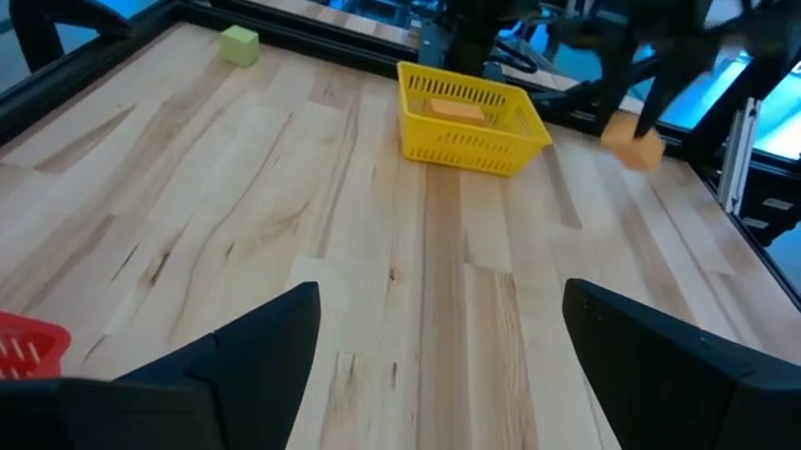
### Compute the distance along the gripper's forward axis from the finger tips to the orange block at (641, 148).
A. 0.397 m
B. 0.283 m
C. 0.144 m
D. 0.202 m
B

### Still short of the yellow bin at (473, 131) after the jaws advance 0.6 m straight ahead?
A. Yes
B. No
B

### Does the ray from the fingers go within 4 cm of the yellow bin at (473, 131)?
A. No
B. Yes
A

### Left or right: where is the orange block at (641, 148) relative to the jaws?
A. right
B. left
A

